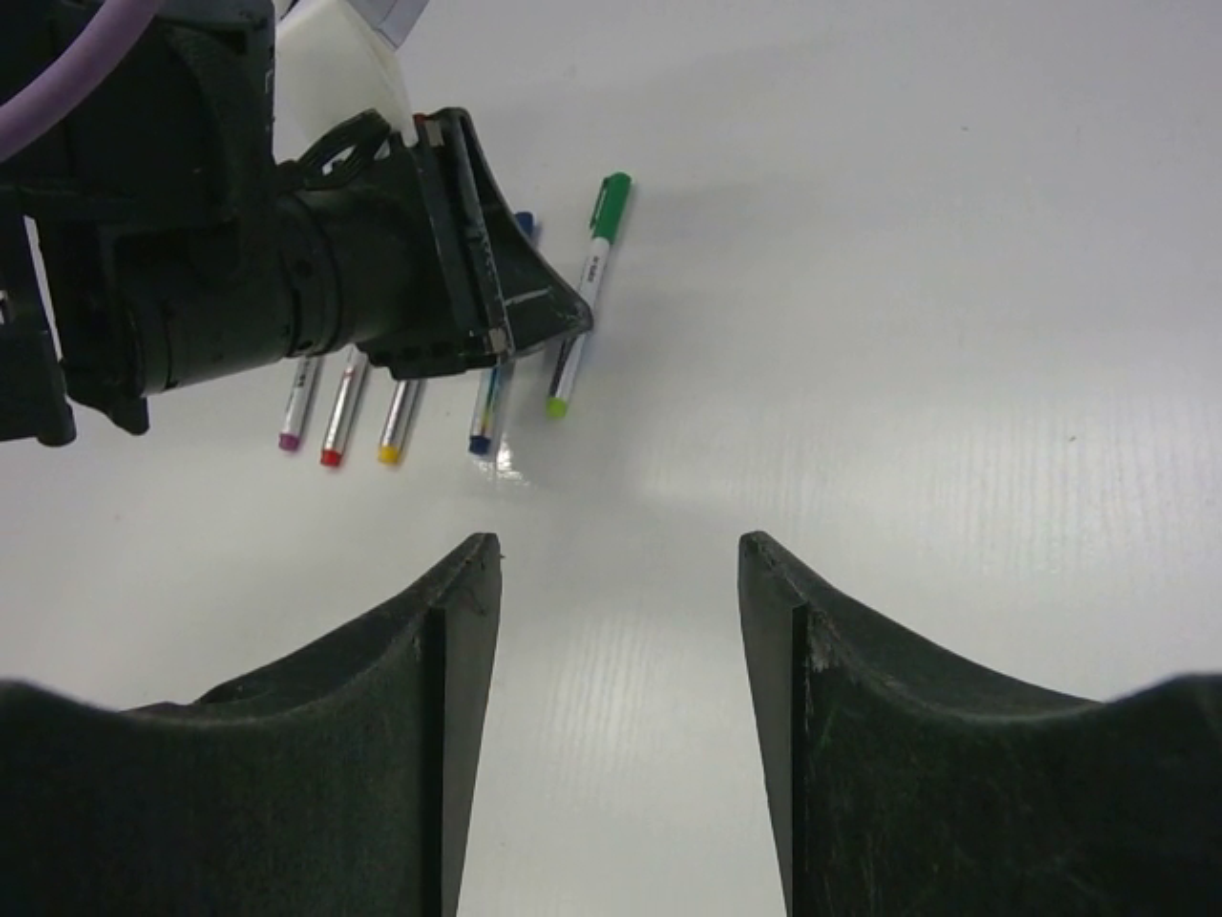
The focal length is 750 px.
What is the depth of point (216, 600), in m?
0.41
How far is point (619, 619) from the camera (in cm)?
32.9
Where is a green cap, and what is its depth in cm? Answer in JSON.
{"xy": [613, 199], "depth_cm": 40.3}
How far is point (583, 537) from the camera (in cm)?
34.8
